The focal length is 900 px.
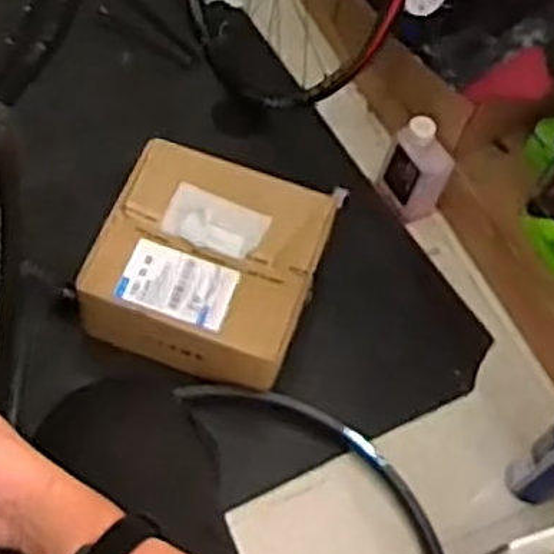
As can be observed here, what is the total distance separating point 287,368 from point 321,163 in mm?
349

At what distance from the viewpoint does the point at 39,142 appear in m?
1.393

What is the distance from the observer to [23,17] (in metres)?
1.135

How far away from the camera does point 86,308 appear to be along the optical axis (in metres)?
1.145

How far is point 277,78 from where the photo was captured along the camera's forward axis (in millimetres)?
1550

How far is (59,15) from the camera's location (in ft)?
3.689

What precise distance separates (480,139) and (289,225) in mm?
365

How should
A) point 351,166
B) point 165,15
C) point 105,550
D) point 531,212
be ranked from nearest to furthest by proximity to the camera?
point 105,550, point 531,212, point 351,166, point 165,15

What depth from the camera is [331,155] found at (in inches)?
56.53

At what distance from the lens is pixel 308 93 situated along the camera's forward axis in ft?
4.520

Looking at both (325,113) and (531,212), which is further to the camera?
(325,113)

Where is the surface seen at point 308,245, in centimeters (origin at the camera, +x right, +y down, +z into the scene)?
(4.0, -4.2, 121.9)

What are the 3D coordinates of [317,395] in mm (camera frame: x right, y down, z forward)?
(54, 166, 1263)

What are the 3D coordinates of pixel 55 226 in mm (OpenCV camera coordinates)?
(-360, -82, 1433)

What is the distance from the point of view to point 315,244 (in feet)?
4.008

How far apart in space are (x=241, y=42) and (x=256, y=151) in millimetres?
242

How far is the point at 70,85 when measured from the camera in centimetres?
141.8

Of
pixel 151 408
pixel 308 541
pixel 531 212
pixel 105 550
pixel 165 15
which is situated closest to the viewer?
pixel 105 550

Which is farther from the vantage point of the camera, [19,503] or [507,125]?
[507,125]

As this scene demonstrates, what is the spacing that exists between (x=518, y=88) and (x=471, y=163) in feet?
0.606

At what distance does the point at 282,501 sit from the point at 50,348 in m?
0.367

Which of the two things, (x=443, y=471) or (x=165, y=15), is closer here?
(x=443, y=471)

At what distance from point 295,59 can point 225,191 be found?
0.269 meters
